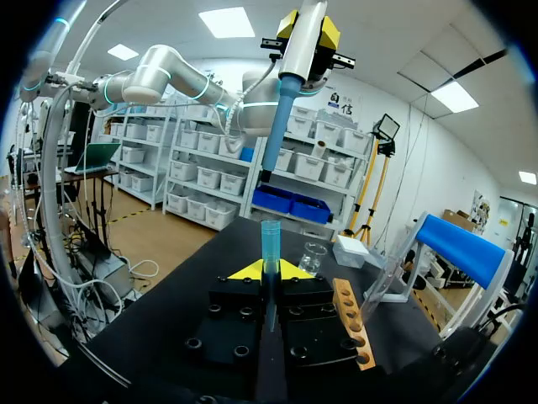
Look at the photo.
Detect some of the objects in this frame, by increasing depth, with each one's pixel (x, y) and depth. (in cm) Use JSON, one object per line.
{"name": "glass beaker", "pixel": [310, 262], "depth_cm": 43.8}
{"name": "white storage bin", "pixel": [356, 140], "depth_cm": 170.7}
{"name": "white storage bin", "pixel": [307, 167], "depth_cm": 175.4}
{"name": "white storage bin", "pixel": [329, 133], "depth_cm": 176.9}
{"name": "blue storage bin", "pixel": [313, 209], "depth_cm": 182.6}
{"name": "white storage bin", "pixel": [283, 161], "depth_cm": 187.7}
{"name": "blue storage bin", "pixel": [266, 196], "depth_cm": 188.5}
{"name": "white storage bin", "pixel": [223, 151], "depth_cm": 189.6}
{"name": "white storage bin", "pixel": [208, 142], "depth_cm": 194.0}
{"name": "white storage bin", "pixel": [218, 215], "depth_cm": 198.3}
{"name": "white storage bin", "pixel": [189, 138], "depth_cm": 201.1}
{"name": "white storage bin", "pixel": [197, 204], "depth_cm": 201.6}
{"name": "white storage bin", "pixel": [181, 171], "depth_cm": 201.8}
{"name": "white storage bin", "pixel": [207, 178], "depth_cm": 203.9}
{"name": "white storage bin", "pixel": [233, 183], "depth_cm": 204.3}
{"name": "white storage bin", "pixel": [133, 130], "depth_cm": 205.0}
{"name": "white storage bin", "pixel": [130, 155], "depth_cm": 218.7}
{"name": "white storage bin", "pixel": [140, 182], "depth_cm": 226.8}

